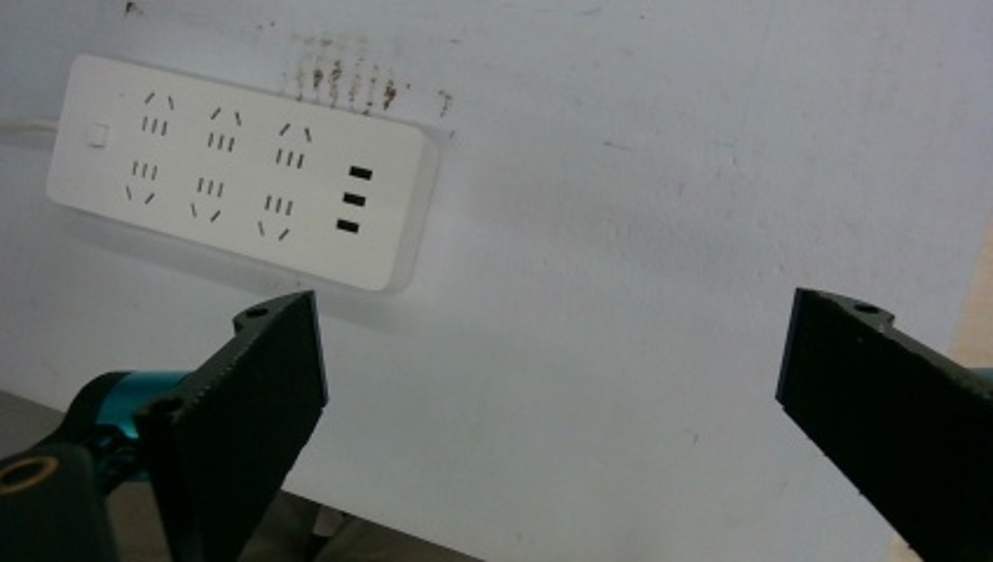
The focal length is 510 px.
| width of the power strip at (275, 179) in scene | 0.082 m |
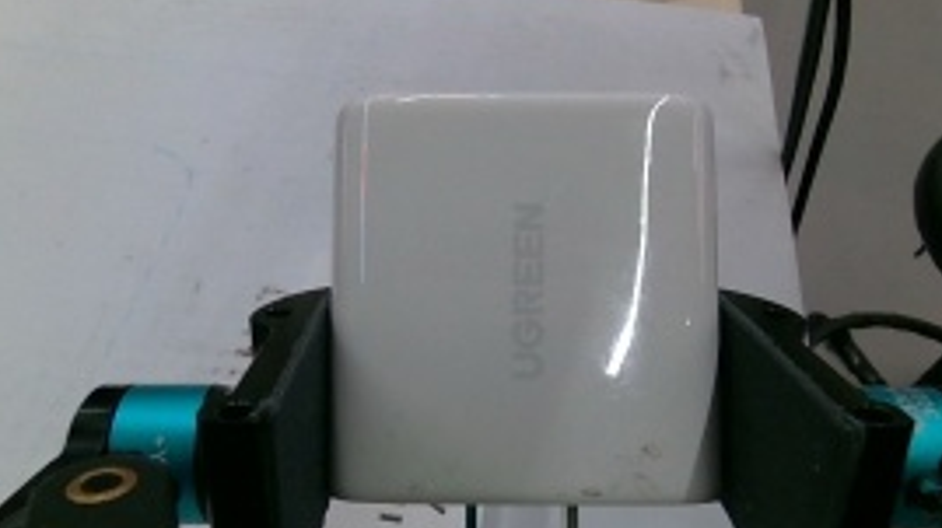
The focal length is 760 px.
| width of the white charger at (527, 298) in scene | 0.046 m |
